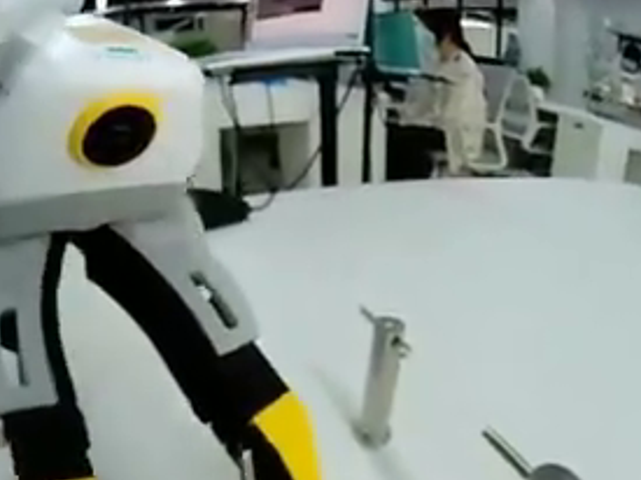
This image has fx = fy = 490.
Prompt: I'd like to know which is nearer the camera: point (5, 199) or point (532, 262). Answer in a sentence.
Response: Out of point (5, 199) and point (532, 262), closest to the camera is point (5, 199).

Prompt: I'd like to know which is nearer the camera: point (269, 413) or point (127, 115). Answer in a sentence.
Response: Out of point (269, 413) and point (127, 115), closest to the camera is point (127, 115).

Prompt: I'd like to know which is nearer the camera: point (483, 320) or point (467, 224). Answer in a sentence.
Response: Out of point (483, 320) and point (467, 224), closest to the camera is point (483, 320).

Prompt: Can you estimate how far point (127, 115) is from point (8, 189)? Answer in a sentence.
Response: distance from point (8, 189) to point (127, 115) is roughly 3.9 cm

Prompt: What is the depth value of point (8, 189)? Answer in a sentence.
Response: By my estimate, point (8, 189) is 11.8 cm from the camera.

